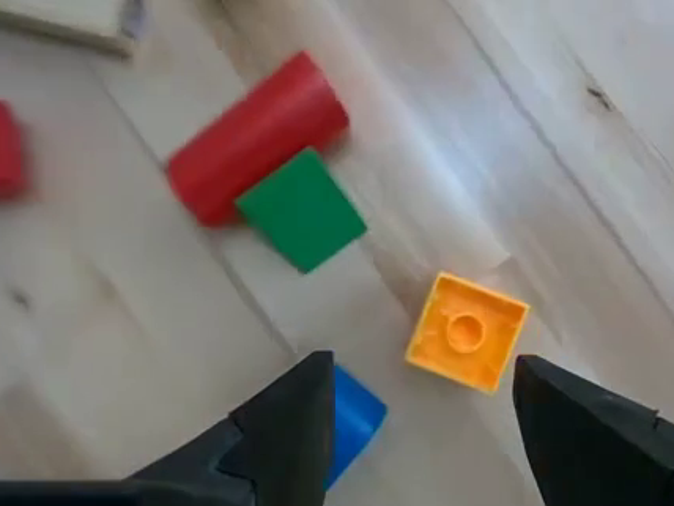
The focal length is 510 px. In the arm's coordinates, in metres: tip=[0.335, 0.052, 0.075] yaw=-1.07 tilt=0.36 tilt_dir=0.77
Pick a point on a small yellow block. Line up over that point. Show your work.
Small yellow block: pixel (473, 317)
Going straight down, the gripper lands at: (435, 340)
Gap right in the image ~ 0.012 m
Gap up in the image ~ 0.007 m
Image right, in the arm's axes = (cos(yaw), sin(yaw)) = (cos(-1.07), sin(-1.07)) = (0.480, -0.877)
Image up, in the arm's axes = (-sin(yaw), cos(yaw)) = (0.877, 0.480)
Move = gap right * image right + gap up * image up = 0.012 * (0.480, -0.877) + 0.007 * (0.877, 0.480) = (0.012, -0.007) m
Goal = tip + move = (0.335, 0.052) + (0.012, -0.007) = (0.347, 0.045) m
Length of the move = sqrt(0.012**2 + (-0.007)**2) = 0.014 m
Lined up before moving (within 0.02 m)? 0.014 < 0.02, so yes
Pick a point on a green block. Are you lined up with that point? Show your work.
Green block: pixel (298, 207)
Going straight down, the gripper lands at: (435, 340)
Gap right in the image ~ -0.046 m
Gap up in the image ~ 0.043 m
Image right, in the arm's axes = (cos(yaw), sin(yaw)) = (cos(-1.07), sin(-1.07)) = (0.480, -0.877)
Image up, in the arm's axes = (-sin(yaw), cos(yaw)) = (0.877, 0.480)
Move = gap right * image right + gap up * image up = -0.046 * (0.480, -0.877) + 0.043 * (0.877, 0.480) = (0.016, 0.061) m
Goal = tip + move = (0.335, 0.052) + (0.016, 0.061) = (0.351, 0.113) m
Length of the move = sqrt(0.016**2 + 0.061**2) = 0.063 m
Lined up (within 0.02 m)? 0.063 >= 0.02, so no
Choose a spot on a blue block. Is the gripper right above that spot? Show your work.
Blue block: pixel (361, 410)
Going straight down, the gripper lands at: (435, 340)
Gap right in the image ~ -0.025 m
Gap up in the image ~ -0.025 m
Image right, in the arm's axes = (cos(yaw), sin(yaw)) = (cos(-1.07), sin(-1.07)) = (0.480, -0.877)
Image up, in the arm's axes = (-sin(yaw), cos(yaw)) = (0.877, 0.480)
Move = gap right * image right + gap up * image up = -0.025 * (0.480, -0.877) + (-0.025) * (0.877, 0.480) = (-0.034, 0.010) m
Goal = tip + move = (0.335, 0.052) + (-0.034, 0.010) = (0.301, 0.062) m
Length of the move = sqrt((-0.034)**2 + 0.010**2) = 0.035 m
Lined up (within 0.02 m)? 0.035 >= 0.02, so no
